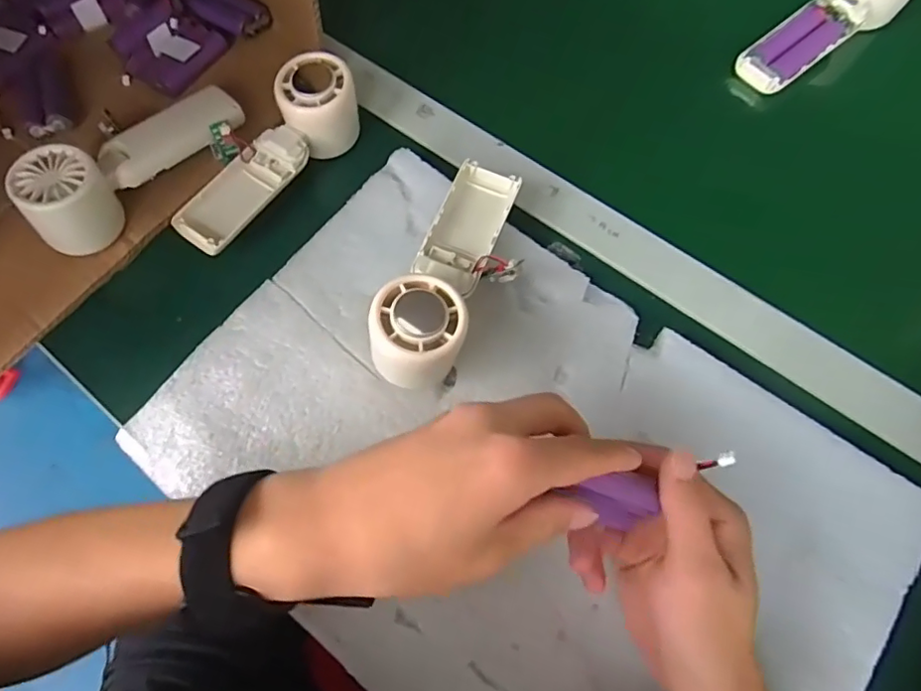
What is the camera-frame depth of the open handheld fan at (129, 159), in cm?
39.4
